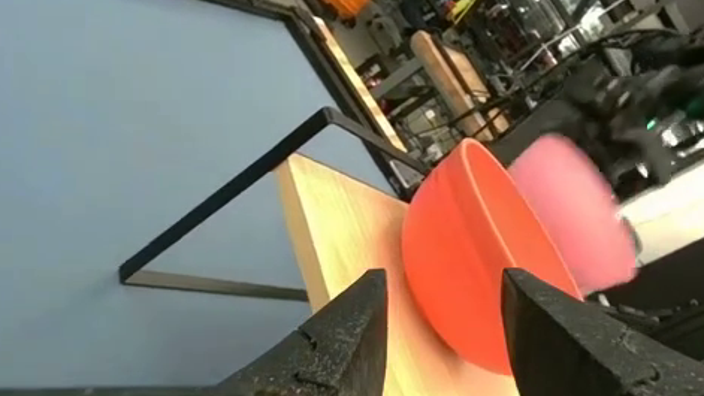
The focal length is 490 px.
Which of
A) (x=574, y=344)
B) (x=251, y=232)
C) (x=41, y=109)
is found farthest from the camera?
(x=251, y=232)

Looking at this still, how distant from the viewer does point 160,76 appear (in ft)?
1.583

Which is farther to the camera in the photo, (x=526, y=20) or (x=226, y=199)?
(x=526, y=20)

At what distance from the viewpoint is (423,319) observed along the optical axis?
0.292 m

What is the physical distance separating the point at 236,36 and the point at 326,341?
0.647 metres

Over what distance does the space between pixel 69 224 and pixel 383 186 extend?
50.2cm

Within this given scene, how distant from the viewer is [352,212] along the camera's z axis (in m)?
0.293

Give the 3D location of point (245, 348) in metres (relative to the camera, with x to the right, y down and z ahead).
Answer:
(-0.082, 0.118, 0.385)

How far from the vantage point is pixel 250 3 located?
28.10 inches

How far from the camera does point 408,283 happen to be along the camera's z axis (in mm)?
294

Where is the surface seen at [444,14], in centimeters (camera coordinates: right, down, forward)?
(66.5, -130.8, 341.4)

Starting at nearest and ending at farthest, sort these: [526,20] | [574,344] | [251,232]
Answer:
[574,344]
[251,232]
[526,20]

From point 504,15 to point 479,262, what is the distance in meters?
3.691

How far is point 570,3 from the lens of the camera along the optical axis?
11.630 feet

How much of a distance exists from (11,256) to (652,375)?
1.080 feet

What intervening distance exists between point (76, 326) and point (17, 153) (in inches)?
4.71

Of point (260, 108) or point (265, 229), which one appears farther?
point (260, 108)

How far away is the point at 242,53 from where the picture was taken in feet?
2.106

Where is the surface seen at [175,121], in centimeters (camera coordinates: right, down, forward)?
(-16.1, -7.0, 46.5)

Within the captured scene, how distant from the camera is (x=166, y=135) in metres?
0.447

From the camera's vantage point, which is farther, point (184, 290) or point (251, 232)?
point (251, 232)

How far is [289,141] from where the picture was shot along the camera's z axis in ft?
0.844

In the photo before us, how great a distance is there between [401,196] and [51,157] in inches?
20.91
